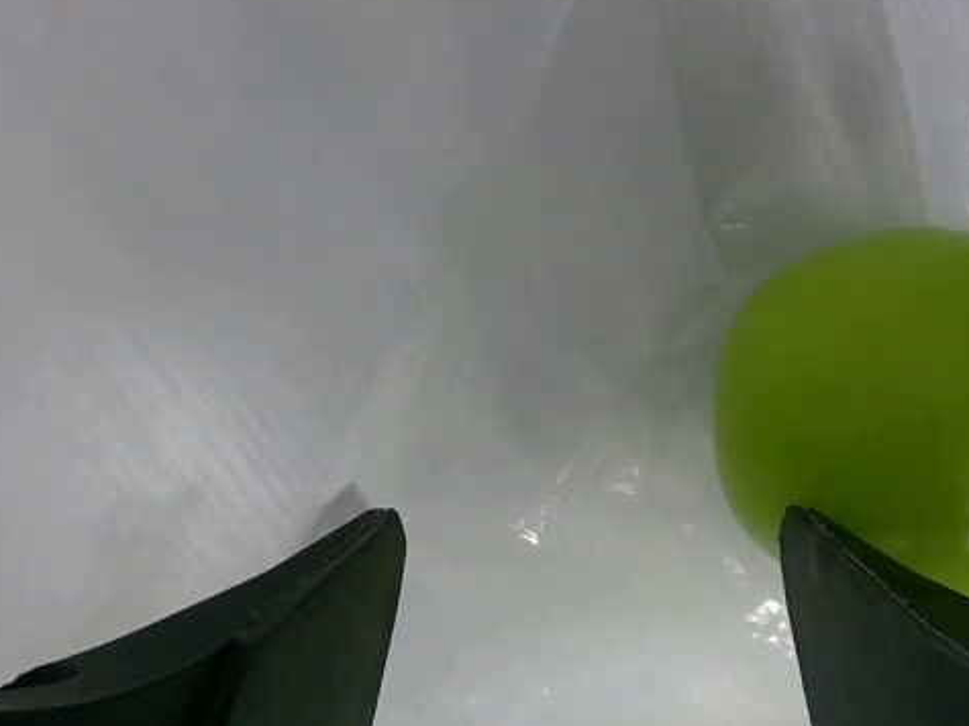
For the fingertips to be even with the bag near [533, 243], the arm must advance 7 centimeters.
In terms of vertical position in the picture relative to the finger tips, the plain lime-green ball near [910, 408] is further up.
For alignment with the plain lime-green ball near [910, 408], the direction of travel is right.
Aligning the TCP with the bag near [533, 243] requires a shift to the left.
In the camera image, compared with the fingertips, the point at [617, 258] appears higher.
